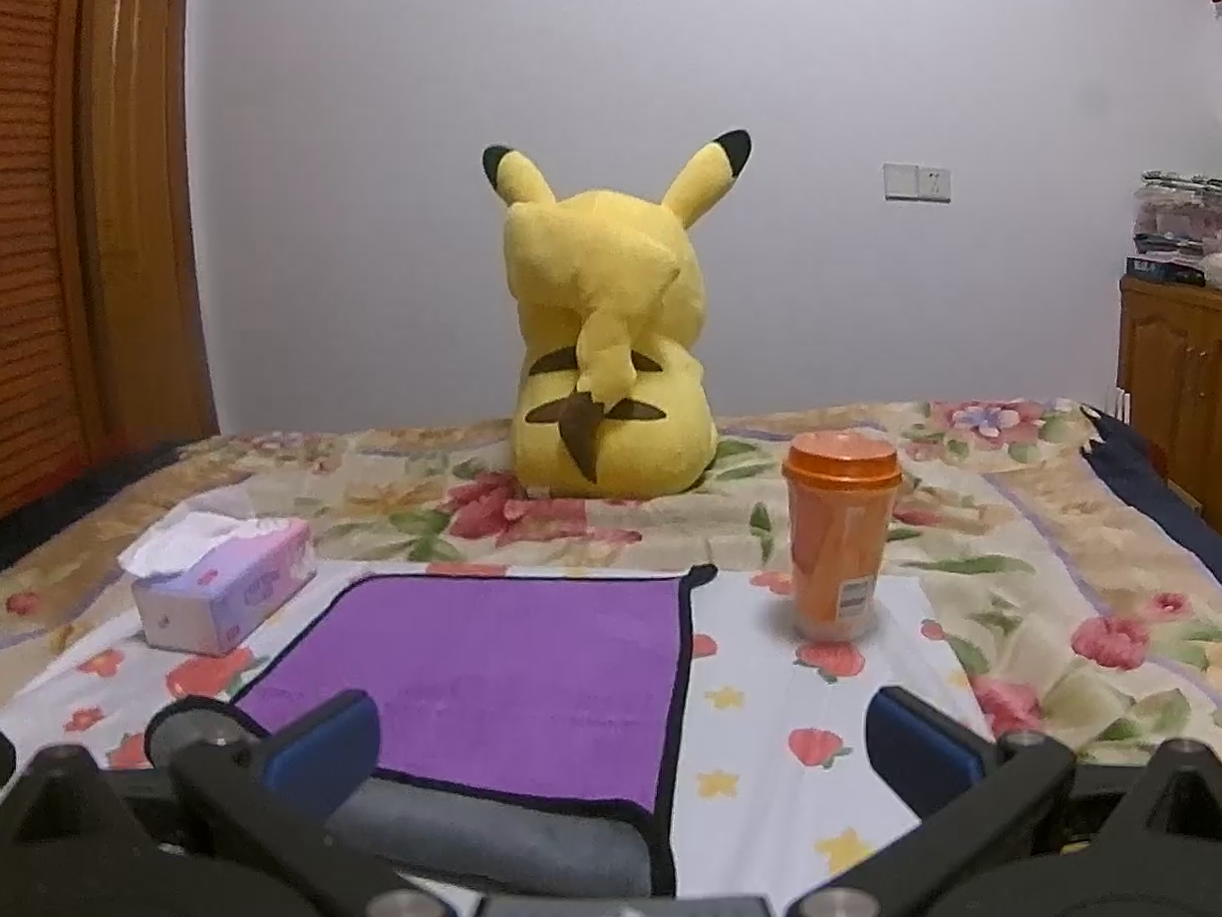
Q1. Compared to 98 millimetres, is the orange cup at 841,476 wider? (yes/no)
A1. no

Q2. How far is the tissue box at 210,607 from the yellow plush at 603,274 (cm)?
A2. 49.7 centimetres

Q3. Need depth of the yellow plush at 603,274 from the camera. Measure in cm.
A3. 73.6 centimetres

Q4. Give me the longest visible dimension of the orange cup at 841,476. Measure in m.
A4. 0.145 metres

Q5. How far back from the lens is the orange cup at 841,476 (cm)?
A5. 45.3 centimetres

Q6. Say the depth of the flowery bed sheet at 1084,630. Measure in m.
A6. 0.508 metres

